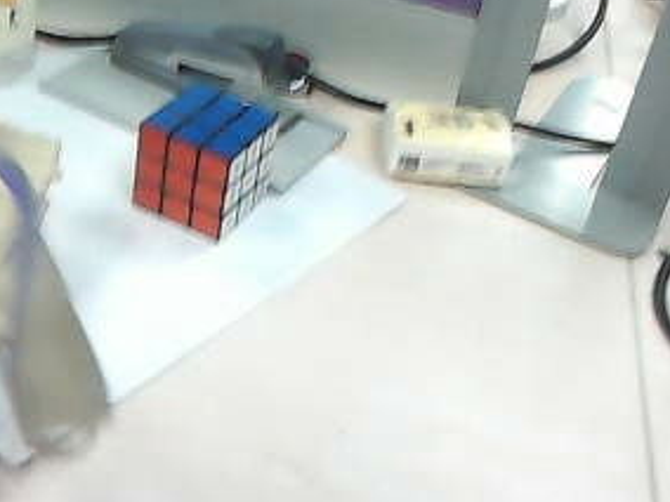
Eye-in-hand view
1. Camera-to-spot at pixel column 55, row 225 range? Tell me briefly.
Close to 59.3 centimetres.
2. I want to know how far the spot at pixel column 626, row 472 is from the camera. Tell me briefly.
Close to 52.5 centimetres.
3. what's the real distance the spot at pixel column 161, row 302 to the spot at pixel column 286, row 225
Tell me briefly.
Around 10.2 centimetres.
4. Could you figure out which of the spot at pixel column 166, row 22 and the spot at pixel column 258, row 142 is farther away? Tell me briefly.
My answer is the spot at pixel column 166, row 22.
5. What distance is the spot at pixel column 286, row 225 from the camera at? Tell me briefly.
62.9 centimetres or so.
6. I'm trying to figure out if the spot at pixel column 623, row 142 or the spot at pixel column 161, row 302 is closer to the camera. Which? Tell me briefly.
Closer: the spot at pixel column 161, row 302
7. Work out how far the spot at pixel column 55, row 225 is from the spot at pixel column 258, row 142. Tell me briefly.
About 12.0 centimetres.
